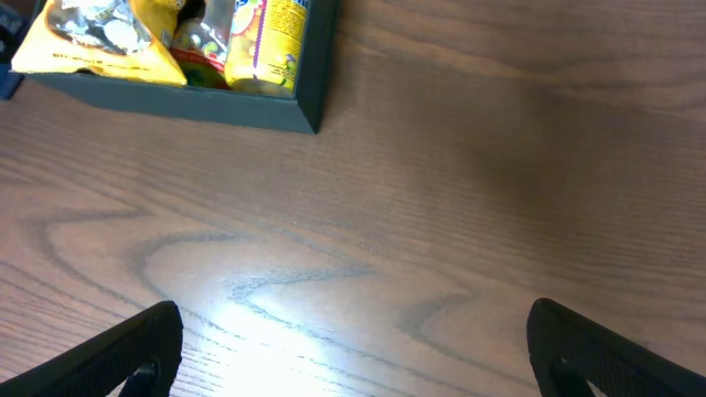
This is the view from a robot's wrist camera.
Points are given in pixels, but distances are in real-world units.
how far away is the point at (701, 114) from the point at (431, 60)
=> 218mm.
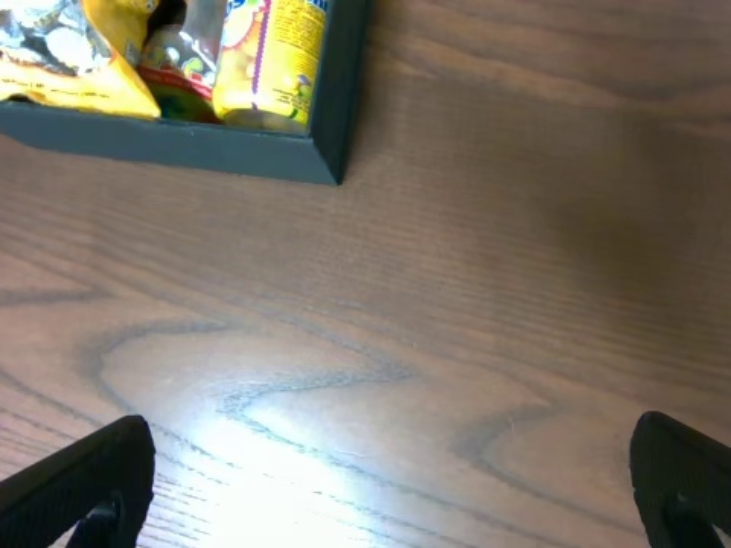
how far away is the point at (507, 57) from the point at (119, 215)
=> 263mm.
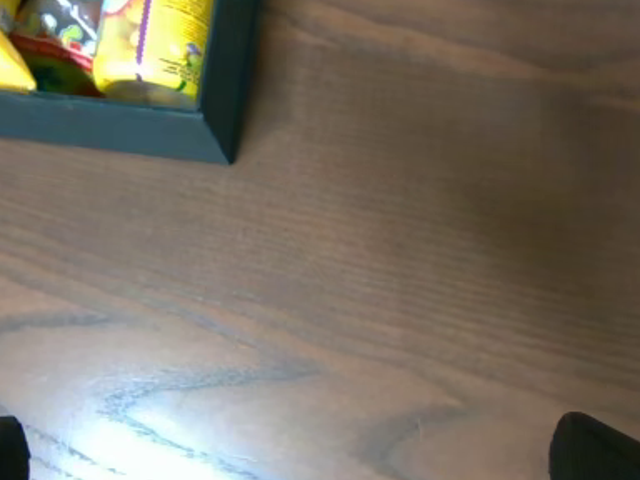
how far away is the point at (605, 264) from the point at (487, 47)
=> 135mm.
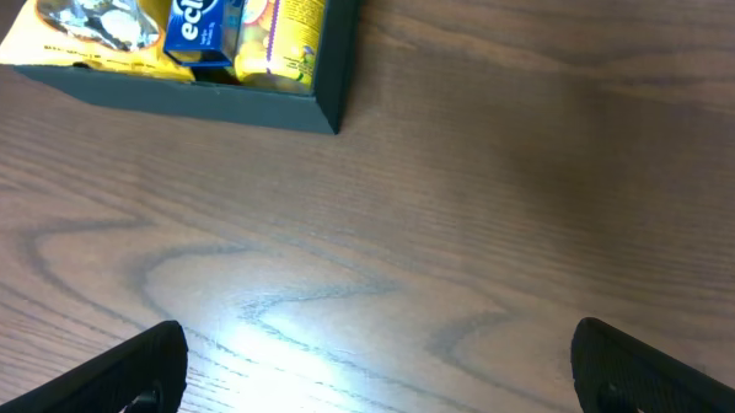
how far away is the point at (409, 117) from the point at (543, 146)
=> 101mm.
